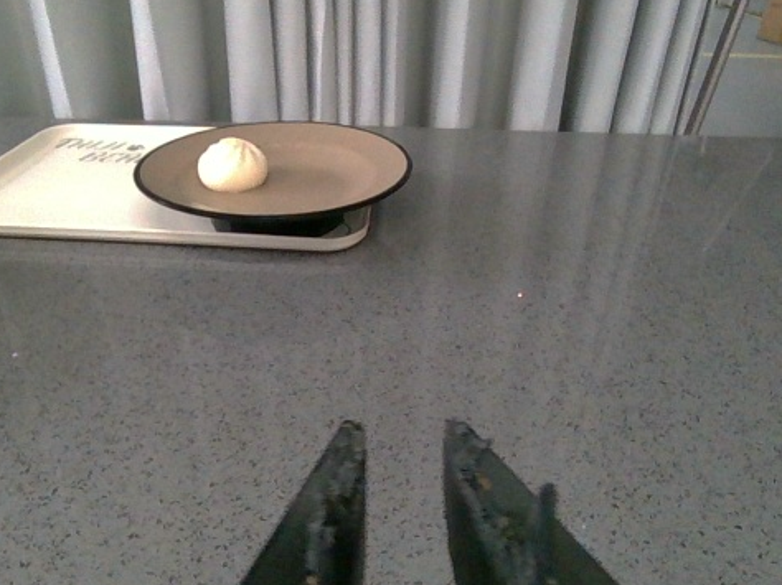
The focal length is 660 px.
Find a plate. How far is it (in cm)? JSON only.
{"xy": [329, 168], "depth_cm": 58.3}
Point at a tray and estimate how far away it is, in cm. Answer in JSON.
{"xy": [61, 185], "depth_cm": 62.3}
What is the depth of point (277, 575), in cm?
6.7
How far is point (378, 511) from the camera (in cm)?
29.5
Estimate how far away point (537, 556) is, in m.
0.070
